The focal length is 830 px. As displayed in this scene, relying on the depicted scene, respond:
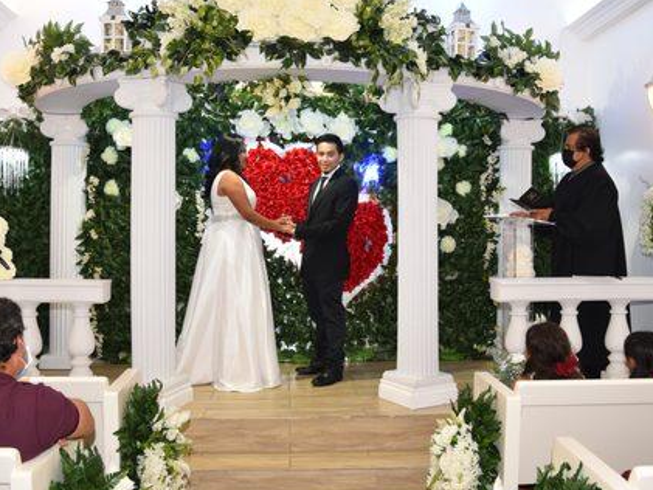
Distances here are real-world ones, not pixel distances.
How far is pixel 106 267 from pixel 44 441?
5.04m

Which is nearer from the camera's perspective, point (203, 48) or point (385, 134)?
point (203, 48)

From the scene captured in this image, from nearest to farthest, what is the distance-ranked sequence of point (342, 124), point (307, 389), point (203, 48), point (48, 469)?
point (48, 469) < point (203, 48) < point (307, 389) < point (342, 124)

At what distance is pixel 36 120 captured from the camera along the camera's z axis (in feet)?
26.6

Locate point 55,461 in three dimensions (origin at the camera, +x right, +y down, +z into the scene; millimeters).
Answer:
(-997, 794, 3063)

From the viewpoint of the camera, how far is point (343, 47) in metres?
5.70

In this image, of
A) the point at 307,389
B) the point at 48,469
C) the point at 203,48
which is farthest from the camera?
the point at 307,389

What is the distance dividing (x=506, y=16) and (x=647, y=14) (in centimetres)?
225

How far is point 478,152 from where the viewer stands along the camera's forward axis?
8186 millimetres

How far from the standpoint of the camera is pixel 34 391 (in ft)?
10.3

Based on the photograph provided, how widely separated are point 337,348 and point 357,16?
2.70 meters

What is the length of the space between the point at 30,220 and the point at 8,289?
259cm

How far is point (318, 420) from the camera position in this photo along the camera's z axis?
5616 millimetres

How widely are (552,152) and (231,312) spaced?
12.4 ft

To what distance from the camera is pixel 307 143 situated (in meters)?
8.05

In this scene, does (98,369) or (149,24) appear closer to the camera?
(149,24)

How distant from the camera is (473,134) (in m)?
8.16

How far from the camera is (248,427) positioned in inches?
218

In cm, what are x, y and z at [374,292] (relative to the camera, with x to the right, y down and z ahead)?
(47, 46, 811)

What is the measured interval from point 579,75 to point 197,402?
5805 mm

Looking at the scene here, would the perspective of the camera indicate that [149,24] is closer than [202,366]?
Yes

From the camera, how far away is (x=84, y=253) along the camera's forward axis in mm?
7997

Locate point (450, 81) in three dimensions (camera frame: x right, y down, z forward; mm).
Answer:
(927, -1222, 6141)
